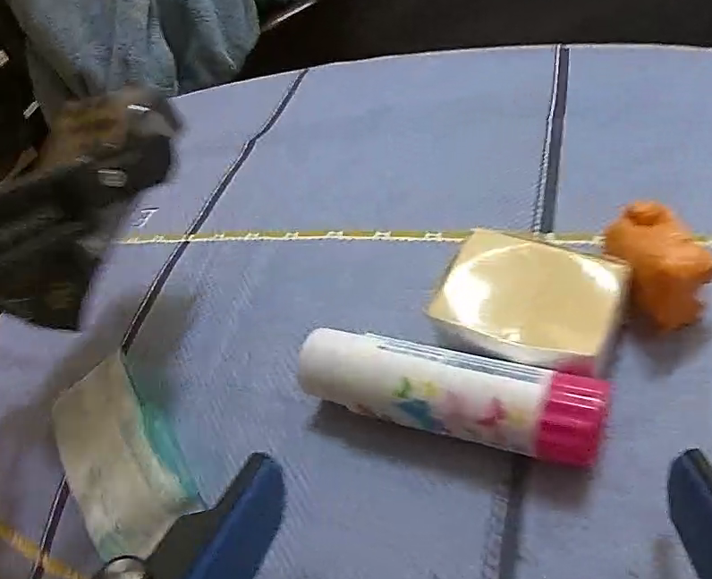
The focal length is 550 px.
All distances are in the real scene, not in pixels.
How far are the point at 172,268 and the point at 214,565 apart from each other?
0.18m

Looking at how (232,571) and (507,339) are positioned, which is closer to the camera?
(232,571)

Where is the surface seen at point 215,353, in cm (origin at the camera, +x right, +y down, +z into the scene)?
(-5.4, 2.3, 20.1)

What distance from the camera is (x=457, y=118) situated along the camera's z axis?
25.1 centimetres

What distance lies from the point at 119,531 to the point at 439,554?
10.0 centimetres

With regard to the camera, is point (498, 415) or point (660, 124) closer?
point (498, 415)

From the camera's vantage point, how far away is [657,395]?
133 millimetres

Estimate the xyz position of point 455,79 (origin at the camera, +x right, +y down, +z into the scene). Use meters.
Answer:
(0.050, -0.114, 0.278)

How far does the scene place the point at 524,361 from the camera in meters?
0.14

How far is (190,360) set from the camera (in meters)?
0.20

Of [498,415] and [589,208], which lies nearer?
[498,415]

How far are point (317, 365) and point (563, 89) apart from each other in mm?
186

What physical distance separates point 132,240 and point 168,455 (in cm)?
14.7

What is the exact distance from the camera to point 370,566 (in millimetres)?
132

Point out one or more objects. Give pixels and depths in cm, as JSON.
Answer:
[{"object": "pink cap", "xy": [572, 421], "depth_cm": 11.8}, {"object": "small cream box", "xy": [529, 302], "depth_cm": 14.5}]

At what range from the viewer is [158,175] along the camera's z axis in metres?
0.18

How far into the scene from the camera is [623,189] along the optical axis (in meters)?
0.19

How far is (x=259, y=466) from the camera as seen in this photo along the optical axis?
106 mm
